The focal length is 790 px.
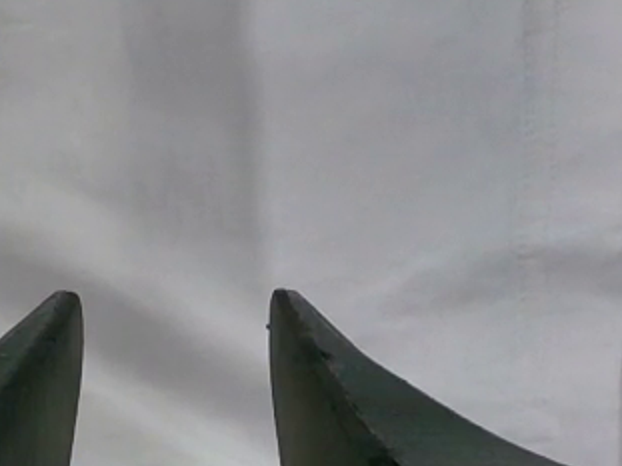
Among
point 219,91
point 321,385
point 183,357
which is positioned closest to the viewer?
point 321,385

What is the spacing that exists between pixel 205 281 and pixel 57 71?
66mm

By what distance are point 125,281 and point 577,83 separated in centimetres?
12.3

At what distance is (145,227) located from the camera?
7.91 inches

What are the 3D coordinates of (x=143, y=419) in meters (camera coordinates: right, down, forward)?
(-0.047, 0.052, 0.217)

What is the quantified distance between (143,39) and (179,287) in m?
0.065

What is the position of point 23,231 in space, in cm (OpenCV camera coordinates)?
(-7.6, 0.0, 19.9)

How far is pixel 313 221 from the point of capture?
203 mm

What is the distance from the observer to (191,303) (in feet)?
0.682

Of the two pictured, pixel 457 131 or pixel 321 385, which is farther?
pixel 457 131

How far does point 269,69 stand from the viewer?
191 mm

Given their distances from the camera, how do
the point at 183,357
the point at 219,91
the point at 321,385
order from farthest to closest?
the point at 183,357 > the point at 219,91 > the point at 321,385

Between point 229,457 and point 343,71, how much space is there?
11.0 centimetres

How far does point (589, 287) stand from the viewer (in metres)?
0.212

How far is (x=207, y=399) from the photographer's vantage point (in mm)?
216

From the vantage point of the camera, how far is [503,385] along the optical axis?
0.218 m

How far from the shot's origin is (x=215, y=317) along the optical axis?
8.24 inches

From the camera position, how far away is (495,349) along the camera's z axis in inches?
8.48

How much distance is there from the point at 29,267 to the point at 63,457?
0.306 feet

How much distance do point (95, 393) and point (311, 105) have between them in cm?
9.9

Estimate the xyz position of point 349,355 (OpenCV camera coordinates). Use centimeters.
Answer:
(0.5, 1.7, 11.2)

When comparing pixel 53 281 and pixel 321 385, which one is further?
pixel 53 281

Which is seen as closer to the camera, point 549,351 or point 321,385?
point 321,385
